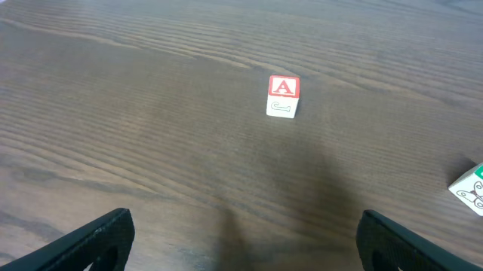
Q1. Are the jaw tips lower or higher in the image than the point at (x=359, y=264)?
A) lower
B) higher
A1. B) higher

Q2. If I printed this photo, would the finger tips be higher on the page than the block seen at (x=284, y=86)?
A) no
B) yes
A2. A) no

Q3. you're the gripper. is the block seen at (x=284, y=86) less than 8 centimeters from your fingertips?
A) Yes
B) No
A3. B) No

